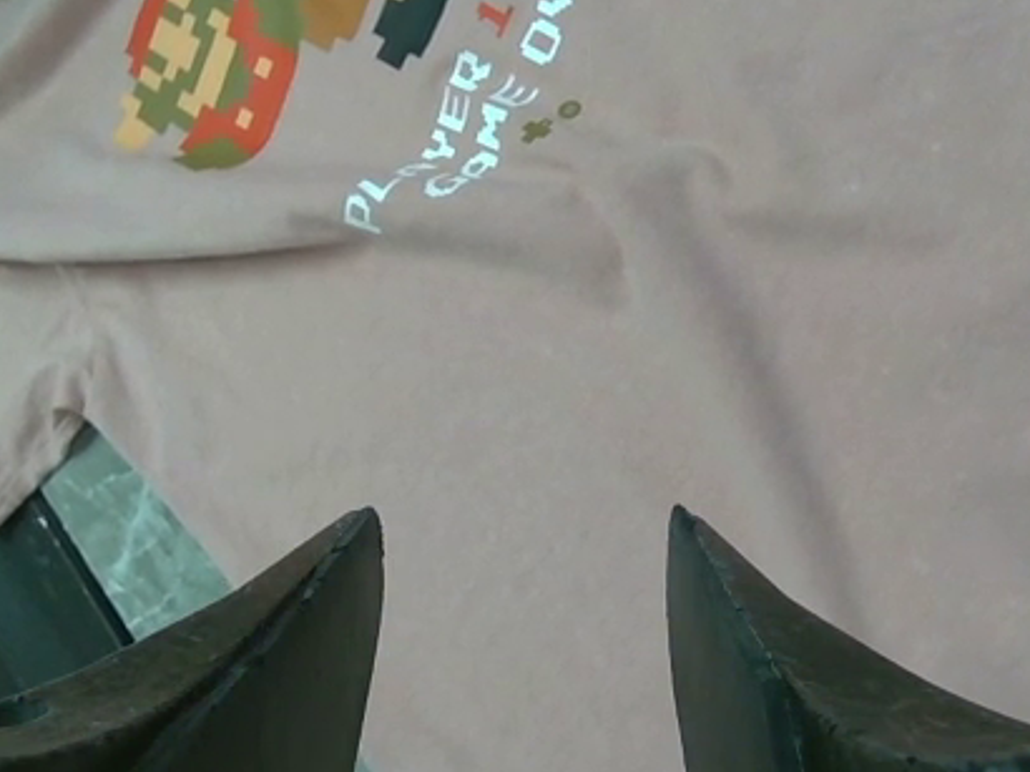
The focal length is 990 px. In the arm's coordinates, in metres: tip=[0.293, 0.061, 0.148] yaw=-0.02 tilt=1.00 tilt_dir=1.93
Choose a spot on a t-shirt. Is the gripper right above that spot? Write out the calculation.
T-shirt: pixel (845, 187)
Where the gripper would land: (794, 494)
Error right in the picture ≈ 0.015 m
Error up in the picture ≈ 0.081 m
Picture right, in the arm's axes = (cos(yaw), sin(yaw)) = (cos(-0.02), sin(-0.02)) = (1.000, -0.020)
Picture up, in the arm's axes = (-sin(yaw), cos(yaw)) = (0.020, 1.000)
Move = error right · picture right + error up · picture up = 0.015 · (1.000, -0.020) + 0.081 · (0.020, 1.000) = (0.017, 0.081) m
Target = tip + move = (0.293, 0.061) + (0.017, 0.081) = (0.310, 0.142) m
Distance to move = √(0.017² + 0.081²) = 0.083 m
Lined up (within 0.02 m)? 0.083 ≥ 0.02, so no
